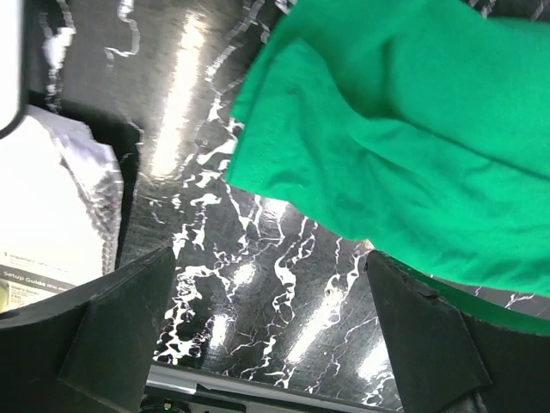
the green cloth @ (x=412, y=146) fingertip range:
13.9 centimeters
